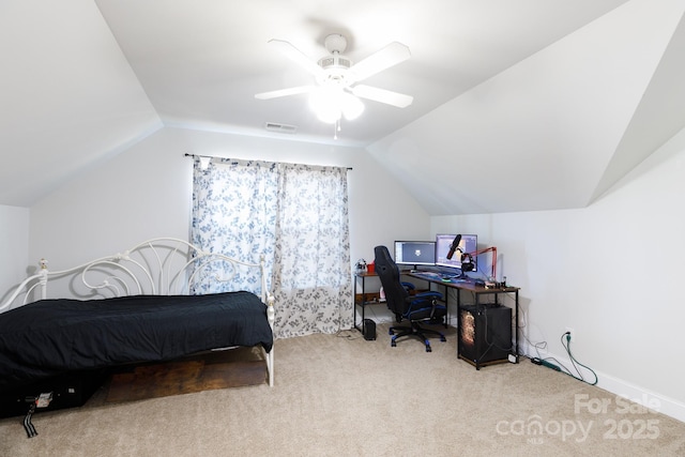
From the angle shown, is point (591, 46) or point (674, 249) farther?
point (674, 249)

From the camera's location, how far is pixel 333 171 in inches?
168

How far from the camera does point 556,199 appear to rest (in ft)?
9.88

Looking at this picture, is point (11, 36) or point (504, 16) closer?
point (11, 36)

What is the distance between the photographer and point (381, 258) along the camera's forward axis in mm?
3684

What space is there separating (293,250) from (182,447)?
7.69ft

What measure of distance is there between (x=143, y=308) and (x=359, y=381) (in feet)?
6.32

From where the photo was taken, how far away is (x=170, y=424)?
2.25 m

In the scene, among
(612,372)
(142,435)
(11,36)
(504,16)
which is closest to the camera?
(11,36)

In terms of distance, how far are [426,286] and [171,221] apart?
342 centimetres

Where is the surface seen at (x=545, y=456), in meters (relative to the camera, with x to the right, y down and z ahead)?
(1.17, 1.31, 1.91)

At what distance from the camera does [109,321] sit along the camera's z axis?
2.41m

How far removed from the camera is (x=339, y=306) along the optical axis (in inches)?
168

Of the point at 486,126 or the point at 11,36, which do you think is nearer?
the point at 11,36

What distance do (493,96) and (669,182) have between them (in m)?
1.32

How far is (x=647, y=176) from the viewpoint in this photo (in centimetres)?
242

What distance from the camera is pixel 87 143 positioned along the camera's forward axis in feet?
9.07

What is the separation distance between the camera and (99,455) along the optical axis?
6.40 ft

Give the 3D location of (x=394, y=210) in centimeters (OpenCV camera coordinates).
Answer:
(73, -26, 468)

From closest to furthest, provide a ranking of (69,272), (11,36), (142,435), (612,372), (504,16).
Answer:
(11,36)
(504,16)
(142,435)
(612,372)
(69,272)

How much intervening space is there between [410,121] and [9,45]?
2915 mm

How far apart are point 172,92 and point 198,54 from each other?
78cm

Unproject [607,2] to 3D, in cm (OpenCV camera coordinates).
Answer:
(132, -112, 165)
